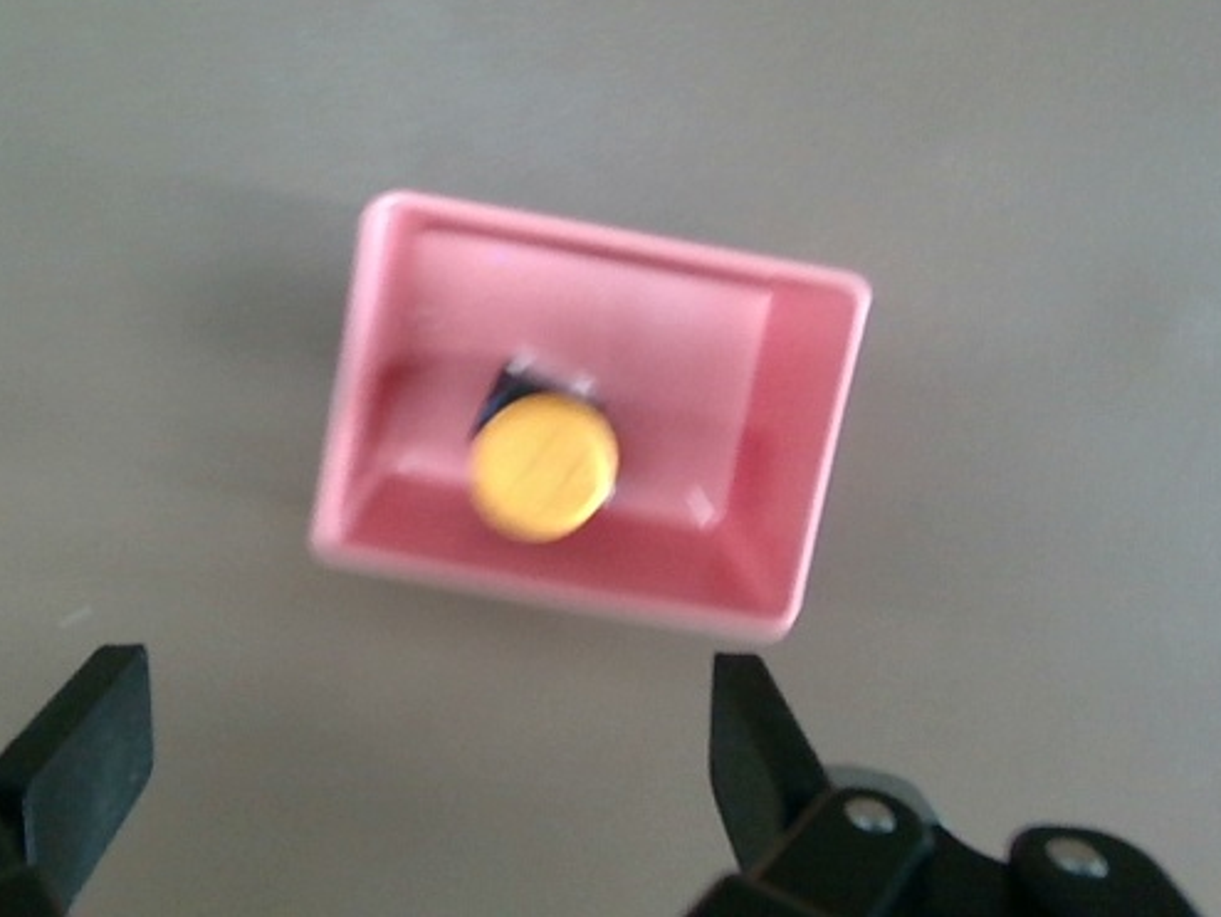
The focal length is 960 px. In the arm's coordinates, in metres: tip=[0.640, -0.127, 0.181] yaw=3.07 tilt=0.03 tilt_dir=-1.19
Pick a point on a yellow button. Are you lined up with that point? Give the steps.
Yellow button: pixel (542, 460)
Where the gripper would land: (475, 448)
Error right in the image ≈ 0.021 m
Error up in the image ≈ 0.015 m
Image right, in the arm's axes = (cos(yaw), sin(yaw)) = (cos(3.07), sin(3.07)) = (-0.997, 0.072)
Image up, in the arm's axes = (-sin(yaw), cos(yaw)) = (-0.072, -0.997)
Move = error right * image right + error up * image up = 0.021 * (-0.997, 0.072) + 0.015 * (-0.072, -0.997) = (-0.022, -0.013) m
Target = tip + move = (0.640, -0.127) + (-0.022, -0.013) = (0.618, -0.140) m
Distance to move = sqrt((-0.022)^2 + (-0.013)^2) = 0.026 m
Lined up (within 0.02 m)? 0.026 >= 0.02, so no
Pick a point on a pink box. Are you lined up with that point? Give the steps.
Pink box: pixel (713, 354)
Where the gripper would land: (475, 448)
Error right in the image ≈ 0.085 m
Error up in the image ≈ 0.033 m
Image right, in the arm's axes = (cos(yaw), sin(yaw)) = (cos(3.07), sin(3.07)) = (-0.997, 0.072)
Image up, in the arm's axes = (-sin(yaw), cos(yaw)) = (-0.072, -0.997)
Move = error right * image right + error up * image up = 0.085 * (-0.997, 0.072) + 0.033 * (-0.072, -0.997) = (-0.087, -0.027) m
Target = tip + move = (0.640, -0.127) + (-0.087, -0.027) = (0.553, -0.154) m
Distance to move = sqrt((-0.087)^2 + (-0.027)^2) = 0.091 m
Lined up (within 0.02 m)? 0.091 >= 0.02, so no
